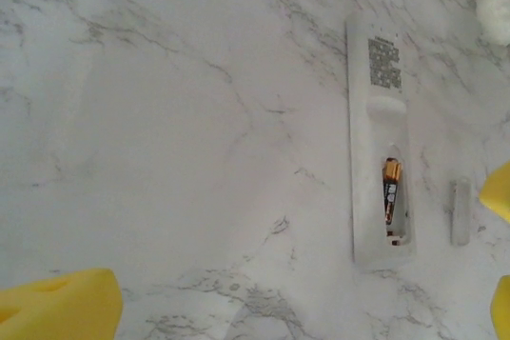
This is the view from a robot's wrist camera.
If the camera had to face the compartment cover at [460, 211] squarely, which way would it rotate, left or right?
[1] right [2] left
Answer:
1
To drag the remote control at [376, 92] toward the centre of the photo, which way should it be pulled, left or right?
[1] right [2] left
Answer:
2
